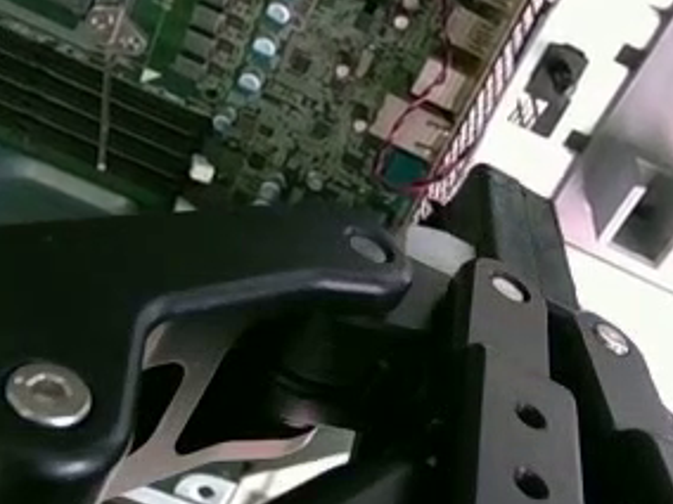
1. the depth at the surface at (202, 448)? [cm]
11 centimeters
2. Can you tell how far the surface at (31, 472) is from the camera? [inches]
3 inches
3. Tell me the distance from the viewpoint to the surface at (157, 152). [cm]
37 centimeters
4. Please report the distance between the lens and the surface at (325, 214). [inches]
5 inches
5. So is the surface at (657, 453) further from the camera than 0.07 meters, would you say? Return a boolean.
true
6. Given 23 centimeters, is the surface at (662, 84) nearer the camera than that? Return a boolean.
false
